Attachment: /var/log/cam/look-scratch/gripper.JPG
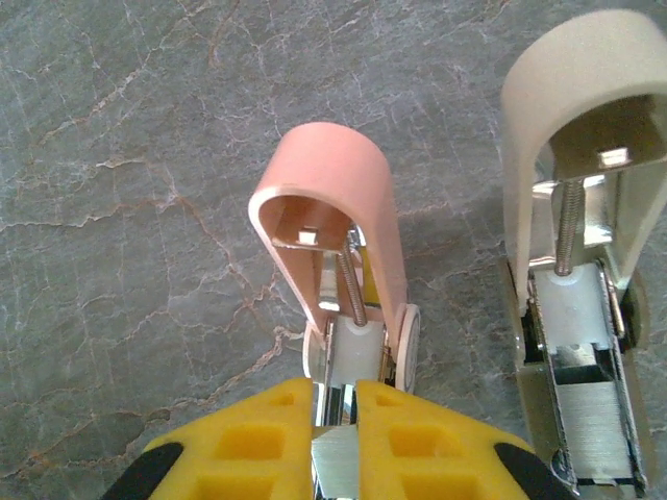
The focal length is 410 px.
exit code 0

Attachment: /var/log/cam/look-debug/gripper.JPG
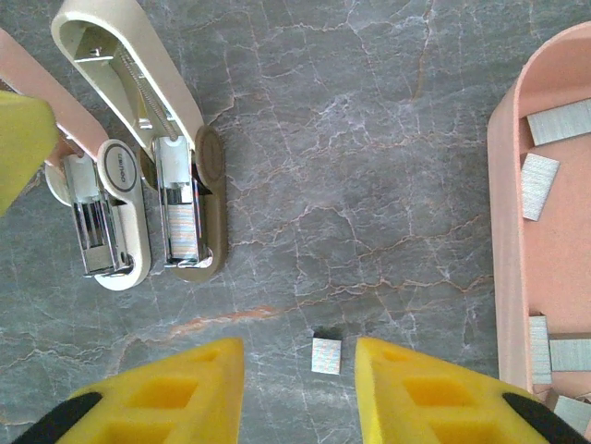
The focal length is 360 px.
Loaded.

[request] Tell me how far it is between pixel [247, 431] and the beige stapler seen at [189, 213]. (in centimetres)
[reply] 10.4 centimetres
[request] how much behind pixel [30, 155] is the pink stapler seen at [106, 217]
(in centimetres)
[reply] 4.7 centimetres
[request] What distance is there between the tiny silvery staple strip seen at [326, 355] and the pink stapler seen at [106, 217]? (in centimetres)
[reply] 11.2 centimetres
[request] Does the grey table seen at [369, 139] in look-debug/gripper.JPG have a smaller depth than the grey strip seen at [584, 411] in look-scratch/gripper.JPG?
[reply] No
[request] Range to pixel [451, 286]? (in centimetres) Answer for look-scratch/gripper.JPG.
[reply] 12.1 centimetres
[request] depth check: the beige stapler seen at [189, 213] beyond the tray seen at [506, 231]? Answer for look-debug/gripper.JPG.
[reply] Yes
